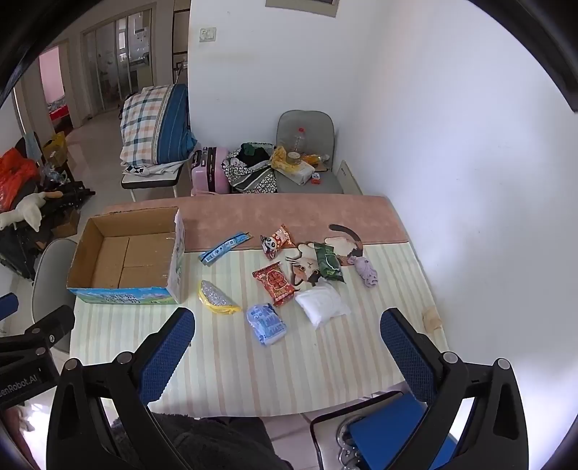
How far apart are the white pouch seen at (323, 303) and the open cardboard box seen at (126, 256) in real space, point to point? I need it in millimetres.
The direct distance between the white pouch seen at (323, 303) and the open cardboard box works out to 594mm.
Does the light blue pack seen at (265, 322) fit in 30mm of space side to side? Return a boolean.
False
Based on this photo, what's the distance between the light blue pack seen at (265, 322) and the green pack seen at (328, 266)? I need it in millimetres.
The direct distance between the light blue pack seen at (265, 322) and the green pack seen at (328, 266) works out to 234mm.
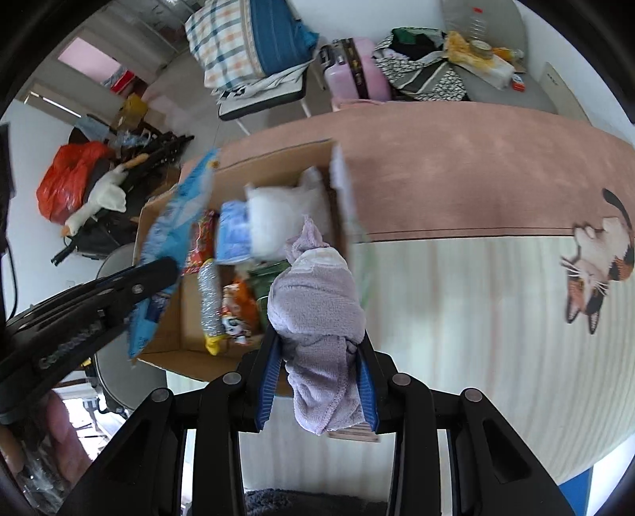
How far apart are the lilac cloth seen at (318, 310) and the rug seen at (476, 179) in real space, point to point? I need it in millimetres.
The direct distance between the lilac cloth and the rug works out to 312mm.
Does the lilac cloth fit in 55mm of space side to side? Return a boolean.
True
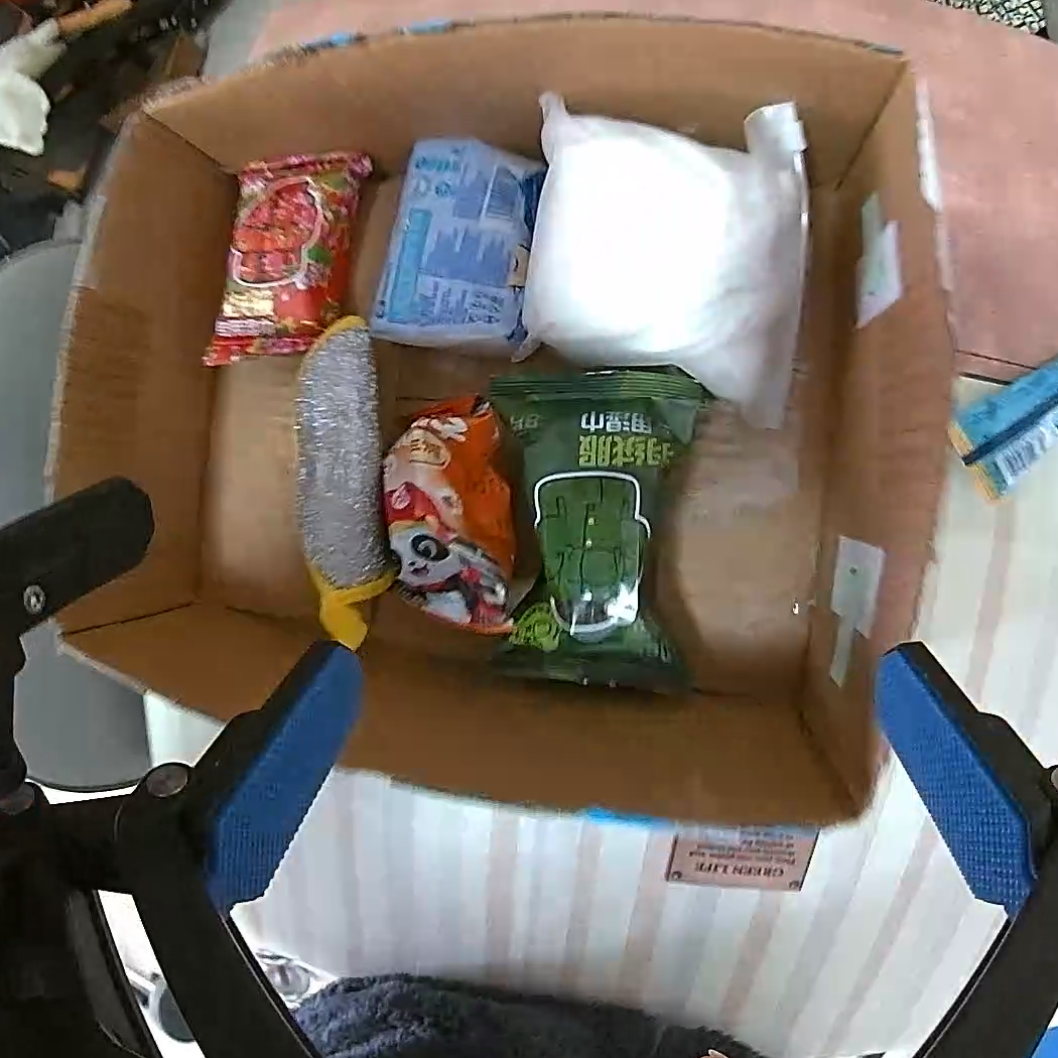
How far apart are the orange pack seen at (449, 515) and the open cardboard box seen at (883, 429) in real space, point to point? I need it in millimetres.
The direct distance between the orange pack seen at (449, 515) and the open cardboard box works out to 158mm.
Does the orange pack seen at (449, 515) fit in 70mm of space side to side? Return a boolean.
True
